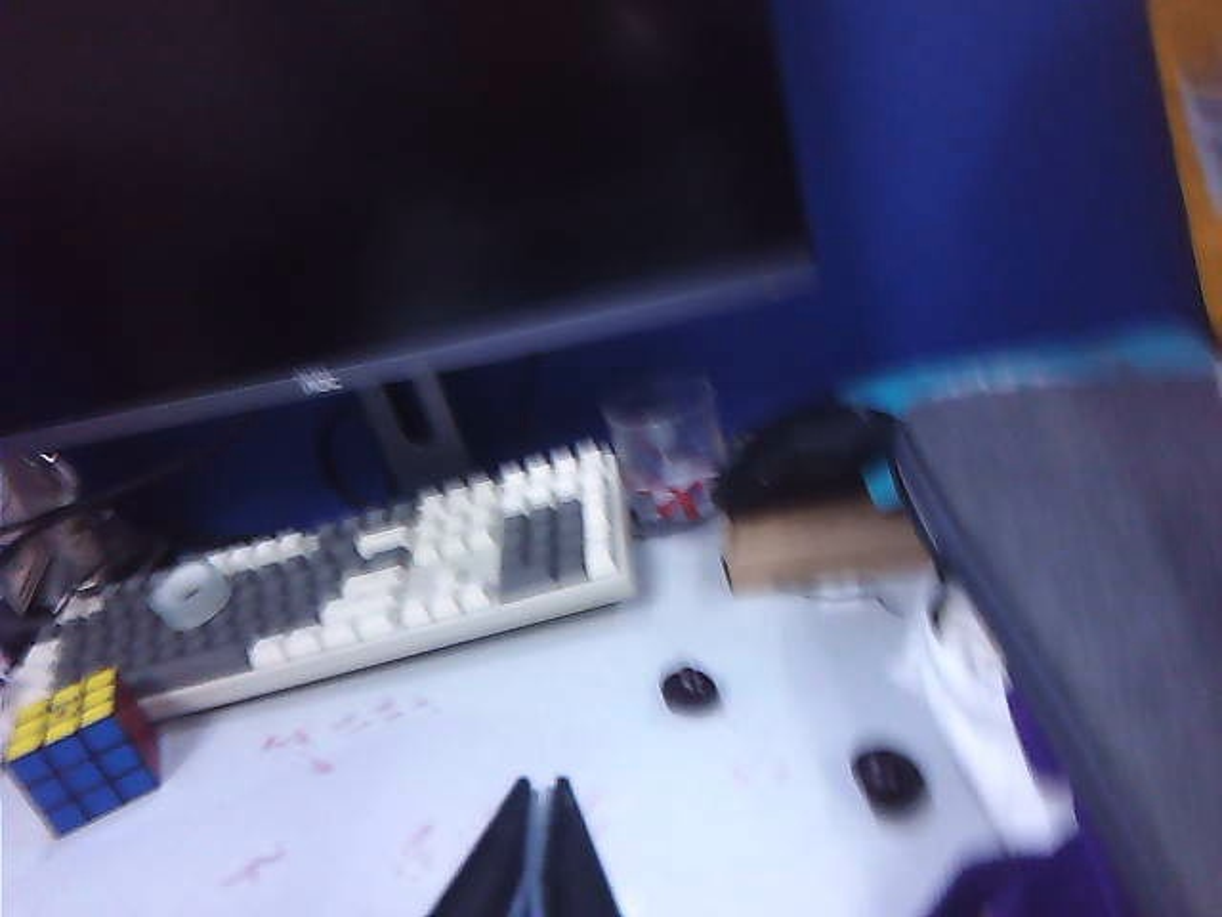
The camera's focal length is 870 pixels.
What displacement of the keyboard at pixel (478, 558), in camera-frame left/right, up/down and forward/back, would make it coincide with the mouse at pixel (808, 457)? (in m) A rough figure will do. right 0.21 m / up 0.07 m / back 0.05 m
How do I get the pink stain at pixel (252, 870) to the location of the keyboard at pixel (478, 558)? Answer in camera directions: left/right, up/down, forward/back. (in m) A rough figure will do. right 0.09 m / up 0.14 m / forward 0.14 m
